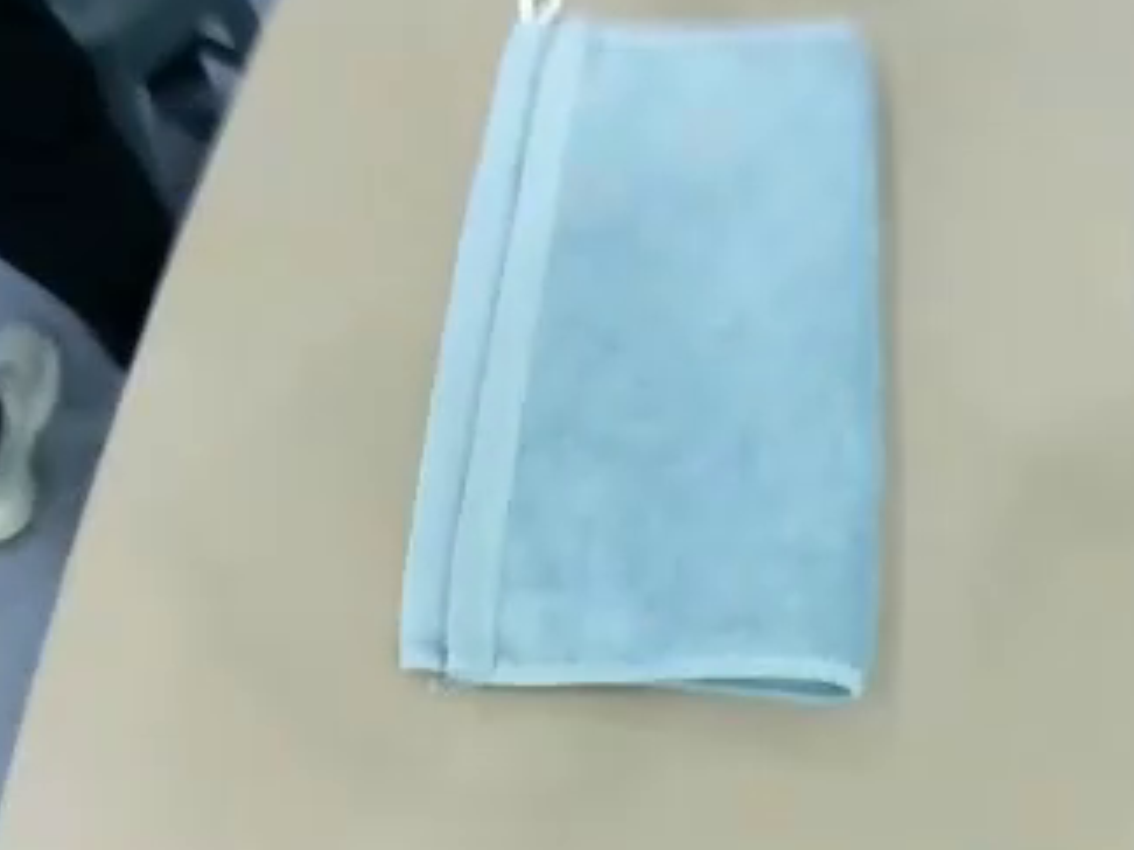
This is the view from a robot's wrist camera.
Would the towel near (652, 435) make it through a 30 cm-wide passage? yes
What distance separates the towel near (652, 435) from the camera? Looks like 50.2 cm.
